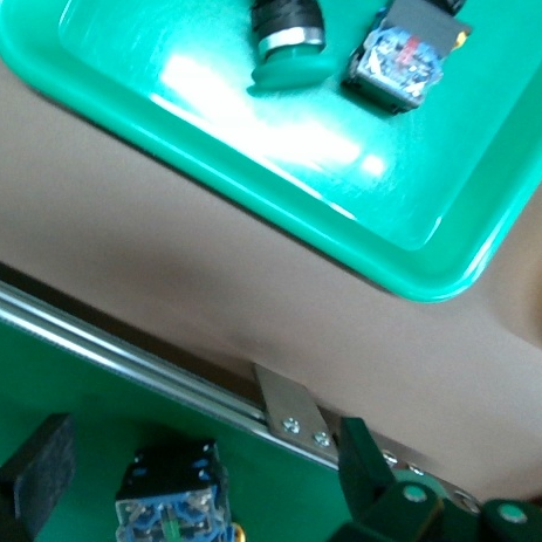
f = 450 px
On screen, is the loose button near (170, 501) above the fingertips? no
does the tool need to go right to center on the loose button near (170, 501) no
